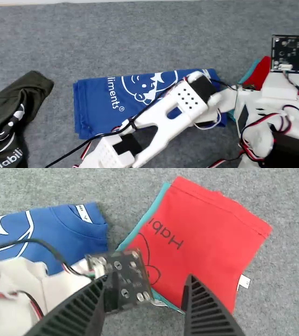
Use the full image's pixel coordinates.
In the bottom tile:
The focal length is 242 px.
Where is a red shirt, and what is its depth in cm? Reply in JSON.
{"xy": [205, 245], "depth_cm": 32.0}
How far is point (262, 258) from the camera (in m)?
0.384
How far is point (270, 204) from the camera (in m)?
0.421
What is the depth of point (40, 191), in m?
0.367
